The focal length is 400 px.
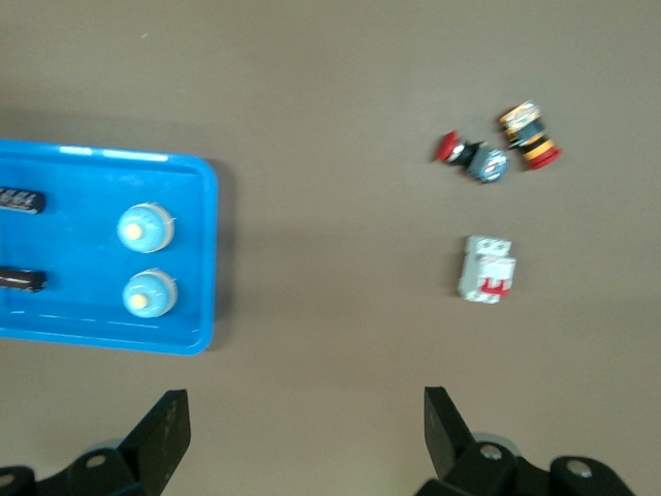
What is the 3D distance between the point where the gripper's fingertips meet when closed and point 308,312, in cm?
38.5

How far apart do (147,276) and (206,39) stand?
0.310 m

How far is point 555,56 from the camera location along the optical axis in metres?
0.475

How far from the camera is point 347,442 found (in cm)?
58.1

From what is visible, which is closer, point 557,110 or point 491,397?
point 557,110

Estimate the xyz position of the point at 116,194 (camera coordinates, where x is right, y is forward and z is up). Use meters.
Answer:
(-0.288, 0.528, 0.073)

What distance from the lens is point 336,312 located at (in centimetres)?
54.5

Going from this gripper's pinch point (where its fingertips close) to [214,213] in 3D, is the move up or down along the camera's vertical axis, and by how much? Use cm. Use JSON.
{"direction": "up", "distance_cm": 10.5}

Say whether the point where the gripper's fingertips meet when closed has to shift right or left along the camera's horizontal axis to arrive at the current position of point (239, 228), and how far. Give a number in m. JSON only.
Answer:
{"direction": "left", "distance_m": 0.114}

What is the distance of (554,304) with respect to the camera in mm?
529

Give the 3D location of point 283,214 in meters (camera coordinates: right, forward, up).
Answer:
(-0.065, 0.525, 0.046)

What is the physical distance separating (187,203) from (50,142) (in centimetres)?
19.9

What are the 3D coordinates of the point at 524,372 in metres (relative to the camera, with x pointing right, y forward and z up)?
(0.264, 0.548, -0.170)

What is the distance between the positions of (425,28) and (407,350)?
1.352ft

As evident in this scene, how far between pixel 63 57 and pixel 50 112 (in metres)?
0.071

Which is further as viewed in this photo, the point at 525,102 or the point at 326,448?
the point at 326,448

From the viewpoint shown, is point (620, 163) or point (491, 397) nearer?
point (620, 163)

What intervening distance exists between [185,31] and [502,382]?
0.621 m

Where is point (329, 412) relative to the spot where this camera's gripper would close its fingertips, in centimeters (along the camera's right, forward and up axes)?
(0.7, 41.0, -17.5)

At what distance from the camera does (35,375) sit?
588 millimetres

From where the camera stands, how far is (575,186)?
501 mm

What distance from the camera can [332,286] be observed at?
21.22 inches

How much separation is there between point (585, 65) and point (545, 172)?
0.429ft

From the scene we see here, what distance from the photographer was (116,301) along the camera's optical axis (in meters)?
0.556

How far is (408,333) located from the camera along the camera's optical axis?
546 mm
